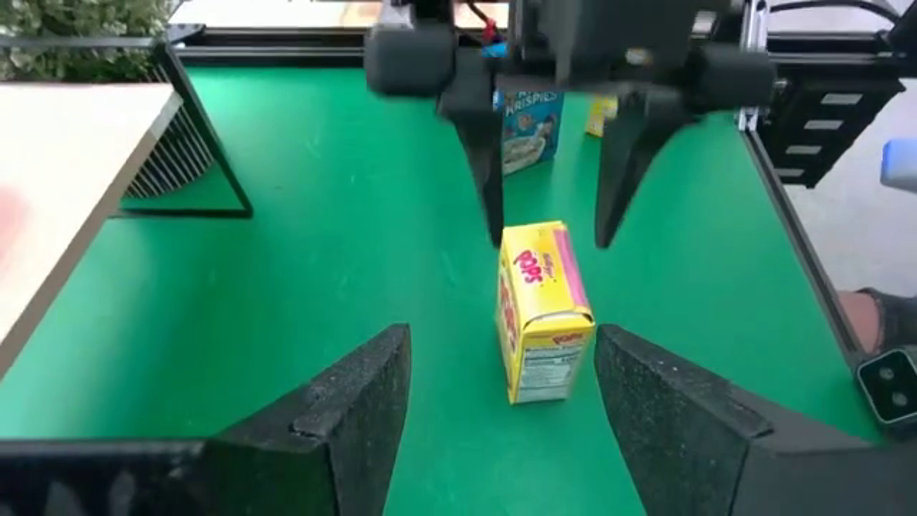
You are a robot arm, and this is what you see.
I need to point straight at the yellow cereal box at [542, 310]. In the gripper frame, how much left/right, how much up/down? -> Right by 0.032 meters, then down by 0.054 meters.
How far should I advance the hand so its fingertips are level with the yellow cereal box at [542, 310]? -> Roughly 0.129 meters.
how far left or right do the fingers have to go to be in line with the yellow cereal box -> Right by 0.032 meters.
